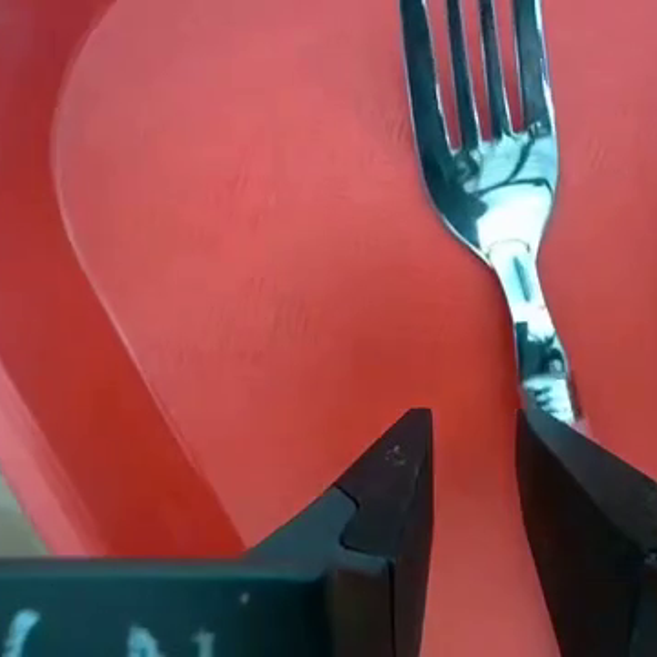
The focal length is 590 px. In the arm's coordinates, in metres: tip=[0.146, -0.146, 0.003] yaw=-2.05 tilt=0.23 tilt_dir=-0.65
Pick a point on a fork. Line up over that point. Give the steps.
Fork: at (488, 148)
Going straight down, the gripper lands at: (460, 413)
Gap right in the picture ≈ 0.005 m
Gap up in the picture ≈ 0.054 m
Picture right, in the arm's axes = (cos(yaw), sin(yaw)) = (cos(-2.05), sin(-2.05)) = (-0.461, -0.887)
Picture up, in the arm's axes = (-sin(yaw), cos(yaw)) = (0.887, -0.461)
Move = gap right * picture right + gap up * picture up = 0.005 * (-0.461, -0.887) + 0.054 * (0.887, -0.461) = (0.046, -0.029) m
New position = tip + move = (0.146, -0.146) + (0.046, -0.029) = (0.192, -0.175) m
Length of the move = sqrt(0.046^2 + (-0.029)^2) = 0.054 m
Lined up before moving (within 0.02 m)? 0.054 >= 0.02, so no
